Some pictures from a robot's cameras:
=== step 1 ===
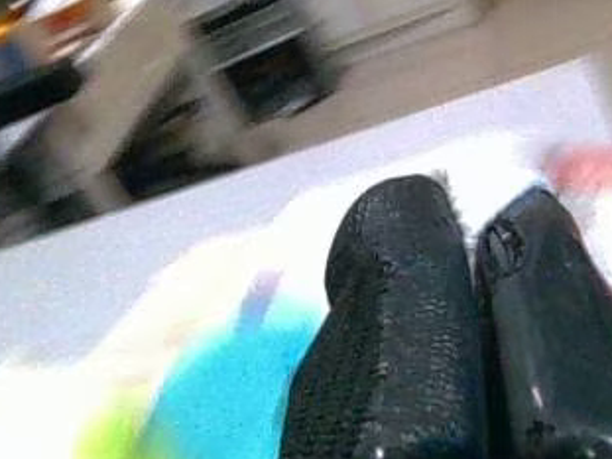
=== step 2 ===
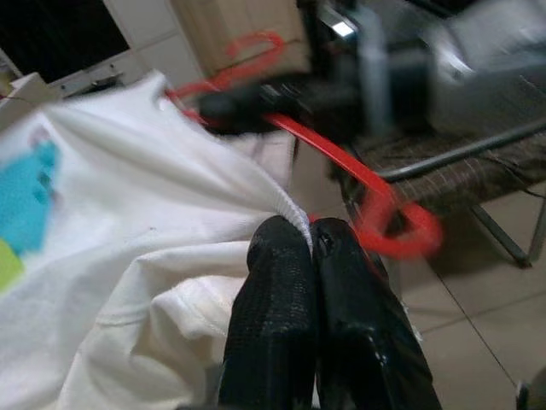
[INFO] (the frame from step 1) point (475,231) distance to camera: 8.3 centimeters
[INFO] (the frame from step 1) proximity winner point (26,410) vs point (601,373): Point (601,373)
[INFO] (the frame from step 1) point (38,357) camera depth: 57.3 centimeters
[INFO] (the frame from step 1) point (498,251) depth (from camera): 7.8 centimeters
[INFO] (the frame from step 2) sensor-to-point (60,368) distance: 14.8 centimeters
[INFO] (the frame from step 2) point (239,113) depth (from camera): 18.5 centimeters
